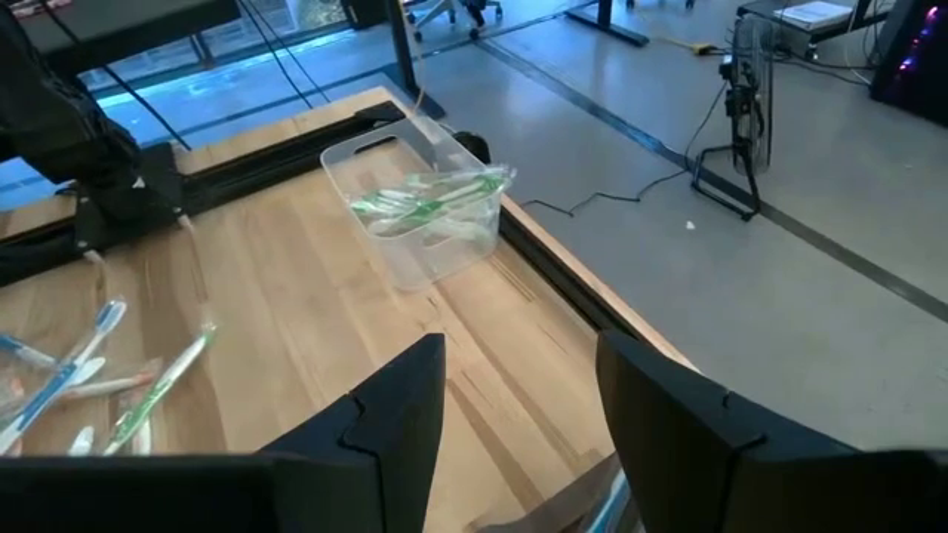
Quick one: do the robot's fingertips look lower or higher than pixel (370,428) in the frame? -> Higher
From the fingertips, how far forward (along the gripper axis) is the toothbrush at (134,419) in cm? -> About 23.1 cm
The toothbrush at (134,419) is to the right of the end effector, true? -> Nope
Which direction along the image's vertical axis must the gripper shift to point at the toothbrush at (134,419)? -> Down
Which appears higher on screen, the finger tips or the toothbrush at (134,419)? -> The finger tips
